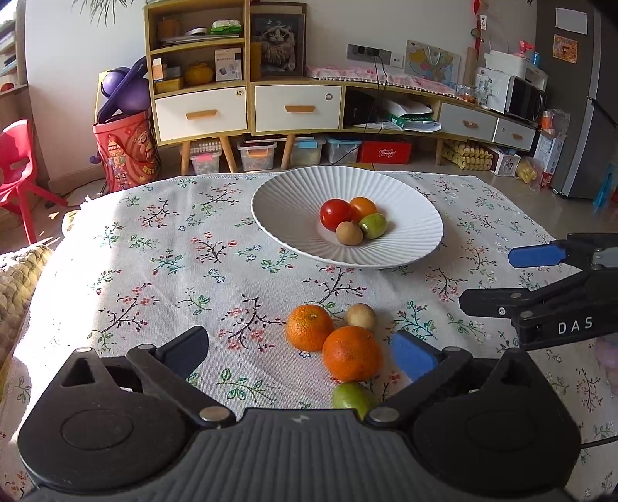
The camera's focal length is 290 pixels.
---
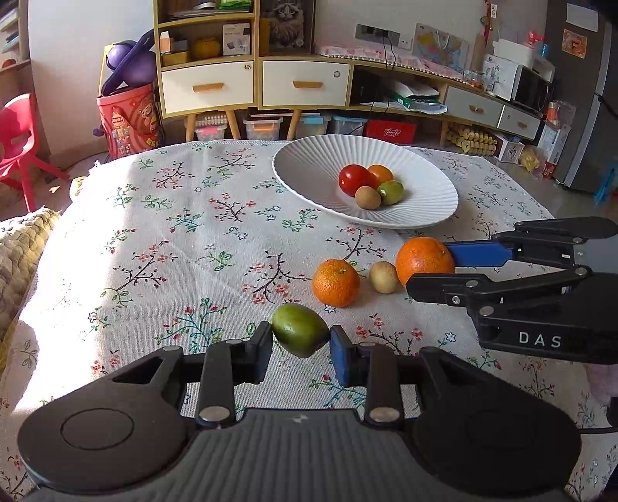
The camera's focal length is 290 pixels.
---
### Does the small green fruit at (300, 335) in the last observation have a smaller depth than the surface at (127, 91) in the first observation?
yes

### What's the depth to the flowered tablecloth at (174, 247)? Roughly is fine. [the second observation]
0.25 m

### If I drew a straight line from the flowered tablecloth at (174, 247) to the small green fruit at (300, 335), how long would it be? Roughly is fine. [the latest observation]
0.17 m

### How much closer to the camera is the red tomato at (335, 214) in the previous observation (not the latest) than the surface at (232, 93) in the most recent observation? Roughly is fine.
0.66 m

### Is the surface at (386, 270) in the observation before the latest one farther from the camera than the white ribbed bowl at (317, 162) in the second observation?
no

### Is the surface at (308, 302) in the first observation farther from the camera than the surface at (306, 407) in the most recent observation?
yes

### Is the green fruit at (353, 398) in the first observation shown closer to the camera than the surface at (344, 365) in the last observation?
no

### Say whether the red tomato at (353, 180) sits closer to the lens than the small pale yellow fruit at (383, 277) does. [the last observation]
no

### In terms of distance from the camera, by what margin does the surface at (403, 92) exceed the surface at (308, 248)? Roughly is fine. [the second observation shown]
0.89 m

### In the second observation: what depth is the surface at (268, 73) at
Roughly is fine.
0.93 m

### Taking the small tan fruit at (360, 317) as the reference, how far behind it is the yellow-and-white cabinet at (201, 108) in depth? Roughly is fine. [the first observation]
0.73 m

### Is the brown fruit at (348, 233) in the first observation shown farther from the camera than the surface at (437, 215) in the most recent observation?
yes

